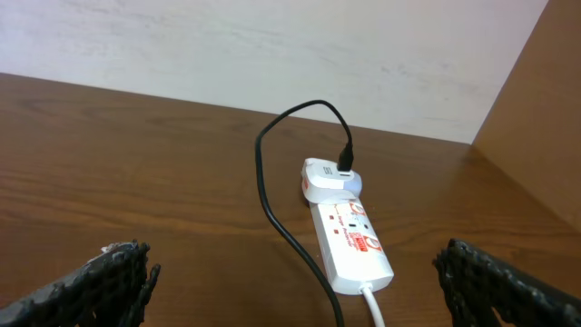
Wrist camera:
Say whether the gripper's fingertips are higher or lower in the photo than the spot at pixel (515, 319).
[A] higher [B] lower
A
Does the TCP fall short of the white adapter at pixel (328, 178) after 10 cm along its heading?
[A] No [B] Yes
B
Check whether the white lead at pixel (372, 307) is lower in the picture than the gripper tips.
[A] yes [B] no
A
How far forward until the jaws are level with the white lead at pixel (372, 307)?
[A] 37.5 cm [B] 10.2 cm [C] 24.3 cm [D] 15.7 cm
B
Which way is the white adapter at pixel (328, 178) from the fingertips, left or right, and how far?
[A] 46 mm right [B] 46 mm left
A
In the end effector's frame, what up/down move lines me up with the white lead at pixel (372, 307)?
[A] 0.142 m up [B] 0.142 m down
B
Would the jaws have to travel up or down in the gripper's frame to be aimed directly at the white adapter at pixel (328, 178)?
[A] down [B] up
A
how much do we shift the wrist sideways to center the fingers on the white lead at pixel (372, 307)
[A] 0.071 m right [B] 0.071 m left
A
